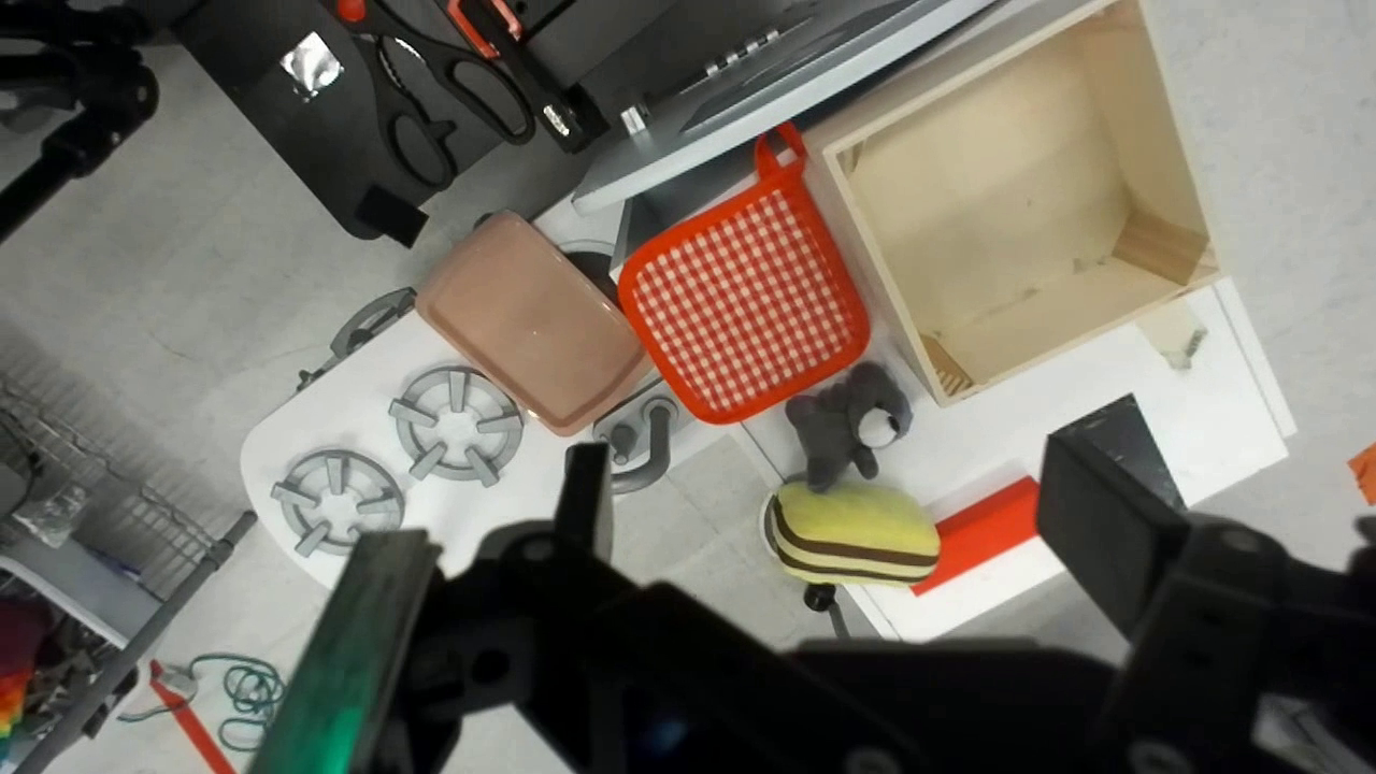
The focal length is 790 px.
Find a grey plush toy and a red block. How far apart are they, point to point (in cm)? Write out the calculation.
Grey plush toy: at (844, 425), depth ≈ 39.9 cm
Red block: at (984, 531), depth ≈ 44.5 cm
Gap in the image plane ≈ 10.8 cm
Depth gap = 44.5 − 39.9 = 4.6 cm
Distance = √(gap in the image plane² + depth gap²) = √(10.8² + 4.6²) = 11.7 cm
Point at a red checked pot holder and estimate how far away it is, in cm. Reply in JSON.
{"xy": [746, 307], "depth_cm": 39.7}
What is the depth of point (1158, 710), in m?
0.075
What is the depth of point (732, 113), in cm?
34.1
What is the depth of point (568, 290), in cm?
78.2
